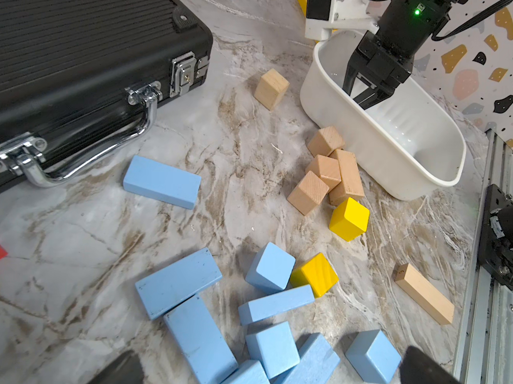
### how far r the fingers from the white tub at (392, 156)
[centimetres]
29.3 cm

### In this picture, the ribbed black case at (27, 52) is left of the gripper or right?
left

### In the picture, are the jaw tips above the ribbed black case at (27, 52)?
no

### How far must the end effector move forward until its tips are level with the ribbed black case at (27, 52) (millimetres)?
143 mm

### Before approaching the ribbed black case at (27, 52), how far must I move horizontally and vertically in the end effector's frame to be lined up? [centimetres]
16.7 cm to the left; 10.1 cm up

